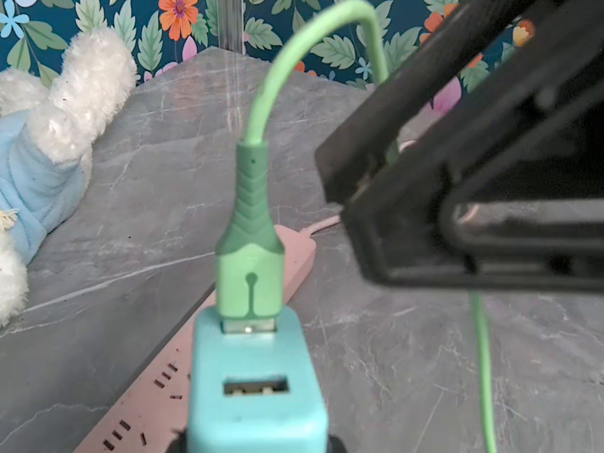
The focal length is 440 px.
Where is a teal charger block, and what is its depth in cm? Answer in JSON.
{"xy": [256, 439], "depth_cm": 7.0}
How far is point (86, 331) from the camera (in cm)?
34.0
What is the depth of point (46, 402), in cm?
29.9
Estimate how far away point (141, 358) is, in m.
0.325
